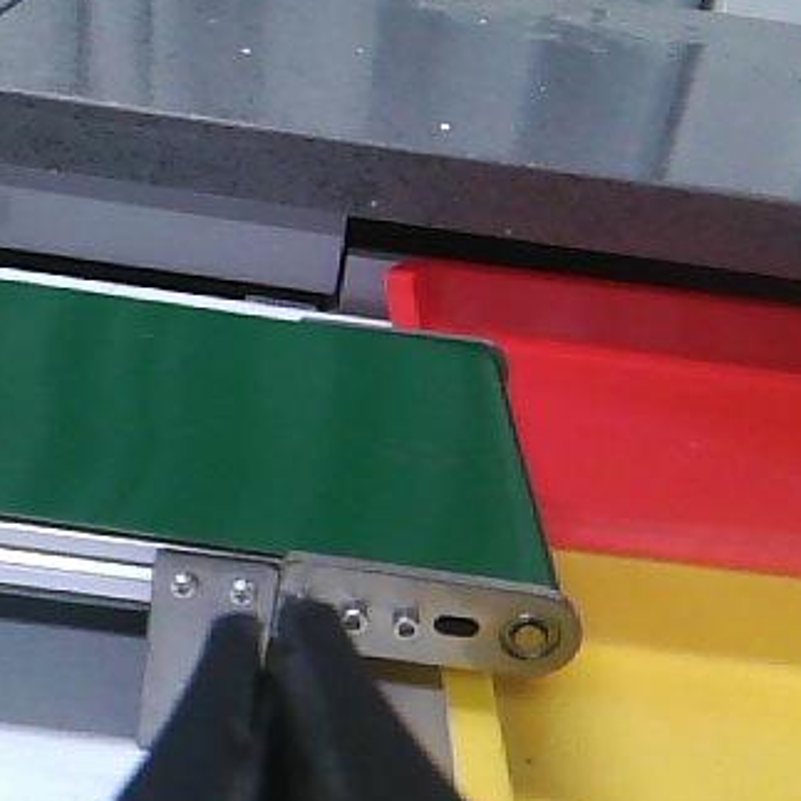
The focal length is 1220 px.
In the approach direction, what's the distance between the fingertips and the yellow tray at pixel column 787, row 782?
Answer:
About 20.2 cm along the axis.
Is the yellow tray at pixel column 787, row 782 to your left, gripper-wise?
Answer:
No.
